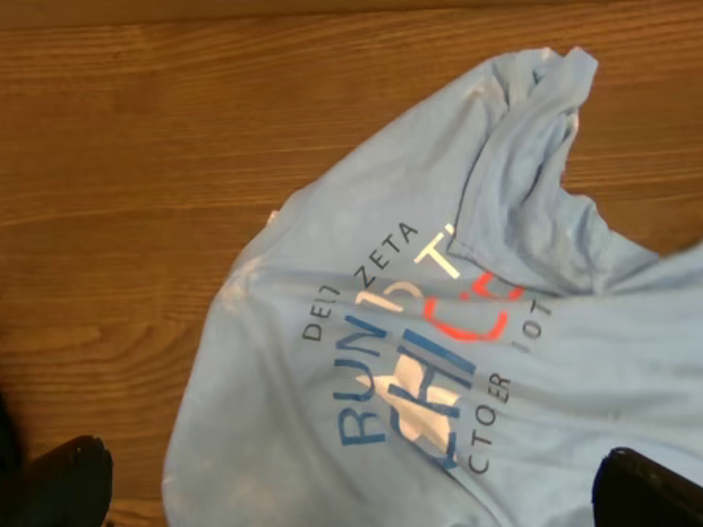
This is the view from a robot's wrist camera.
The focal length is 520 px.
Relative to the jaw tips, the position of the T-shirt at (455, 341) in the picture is higher.
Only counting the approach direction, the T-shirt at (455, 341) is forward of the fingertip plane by 234 mm.
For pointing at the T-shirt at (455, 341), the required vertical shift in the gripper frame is down.
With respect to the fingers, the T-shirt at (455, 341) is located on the right.
